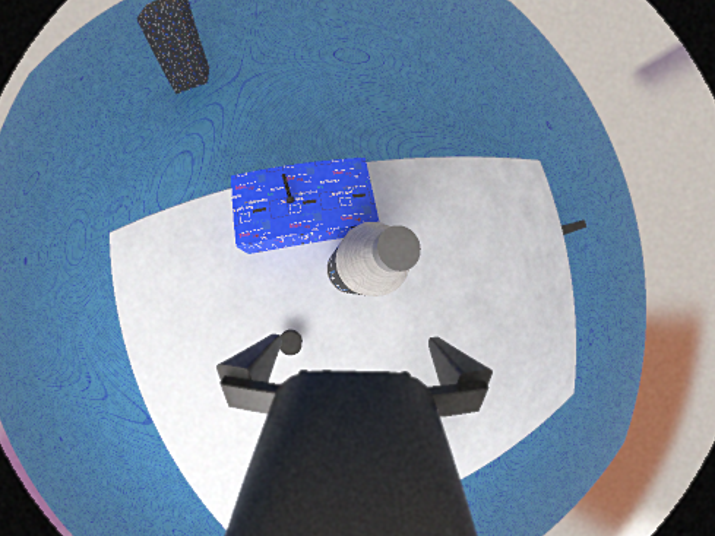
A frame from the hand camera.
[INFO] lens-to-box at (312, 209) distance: 270 millimeters.
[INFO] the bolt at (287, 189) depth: 259 millimeters.
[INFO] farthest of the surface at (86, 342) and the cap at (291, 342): The surface at (86, 342).
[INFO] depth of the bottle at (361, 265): 183 millimeters.
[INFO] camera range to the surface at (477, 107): 1245 millimeters.
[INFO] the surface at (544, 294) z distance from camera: 416 millimeters.
